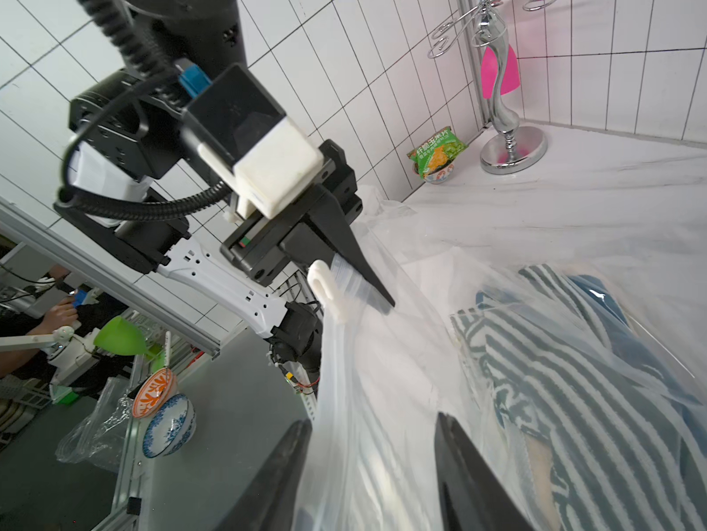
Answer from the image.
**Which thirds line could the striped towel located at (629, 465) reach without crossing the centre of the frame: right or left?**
right

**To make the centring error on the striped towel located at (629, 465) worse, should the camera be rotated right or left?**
left

